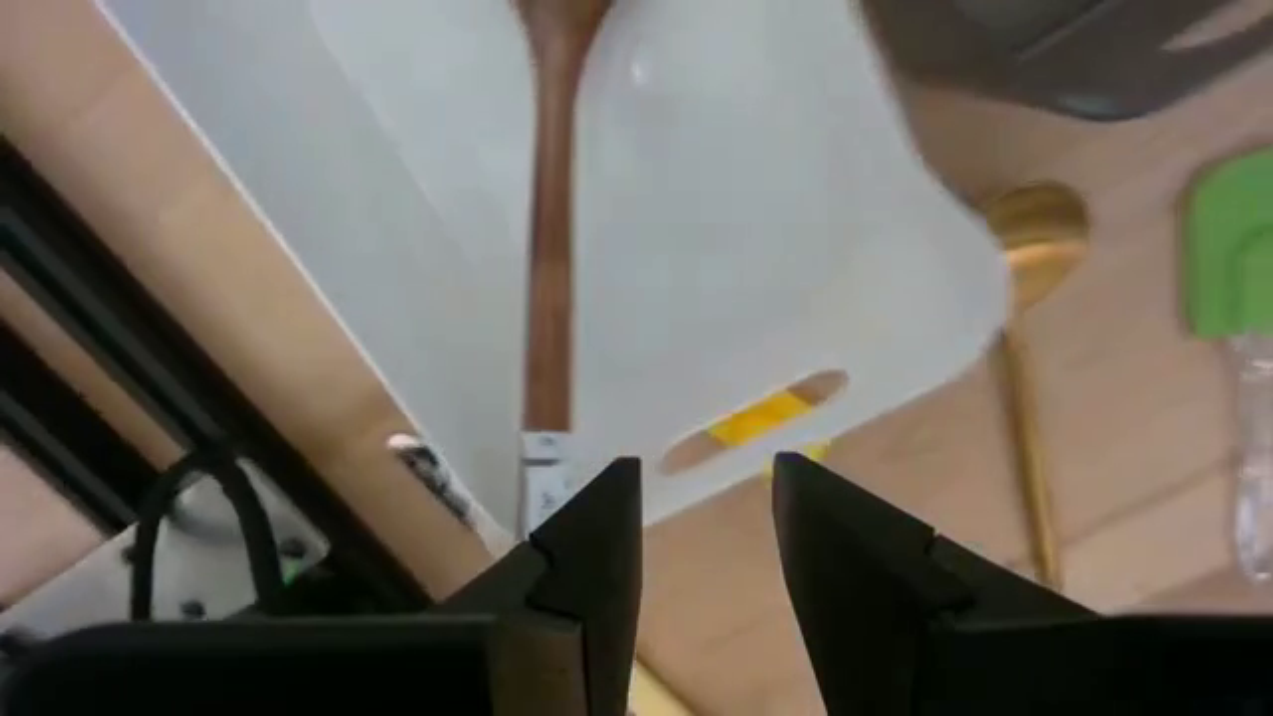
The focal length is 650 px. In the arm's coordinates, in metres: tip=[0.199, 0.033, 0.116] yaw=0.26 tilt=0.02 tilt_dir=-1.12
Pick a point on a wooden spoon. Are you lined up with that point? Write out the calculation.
Wooden spoon: pixel (545, 424)
Going straight down, the gripper lands at: (671, 293)
Offset right in the image ≈ -0.033 m
Offset up in the image ≈ -0.011 m
Image right, in the arm's axes = (cos(yaw), sin(yaw)) = (cos(0.26), sin(0.26)) = (0.966, 0.257)
Image up, in the arm's axes = (-sin(yaw), cos(yaw)) = (-0.257, 0.966)
Move = offset right * image right + offset up * image up = -0.033 * (0.966, 0.257) + (-0.011) * (-0.257, 0.966) = (-0.029, -0.019) m
Target = tip + move = (0.199, 0.033) + (-0.029, -0.019) = (0.170, 0.014) m
Distance to move = sqrt((-0.029)^2 + (-0.019)^2) = 0.035 m
Lined up (within 0.02 m)? 0.035 >= 0.02, so no
